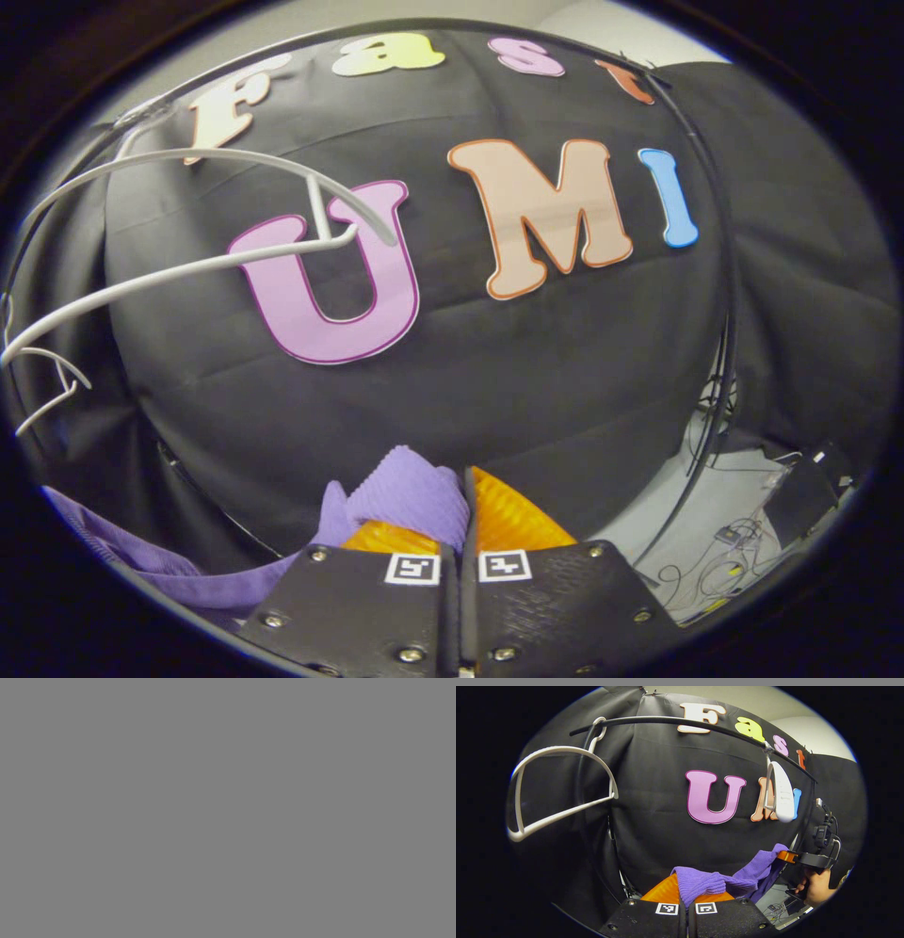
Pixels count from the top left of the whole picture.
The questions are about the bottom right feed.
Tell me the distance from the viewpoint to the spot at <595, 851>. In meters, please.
0.375
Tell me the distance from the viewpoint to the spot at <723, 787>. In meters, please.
0.577
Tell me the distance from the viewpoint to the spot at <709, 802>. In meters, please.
0.582
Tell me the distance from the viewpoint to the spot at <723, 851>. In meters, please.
0.634
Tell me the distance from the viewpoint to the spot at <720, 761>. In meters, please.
0.544
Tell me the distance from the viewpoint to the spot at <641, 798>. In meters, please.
0.497
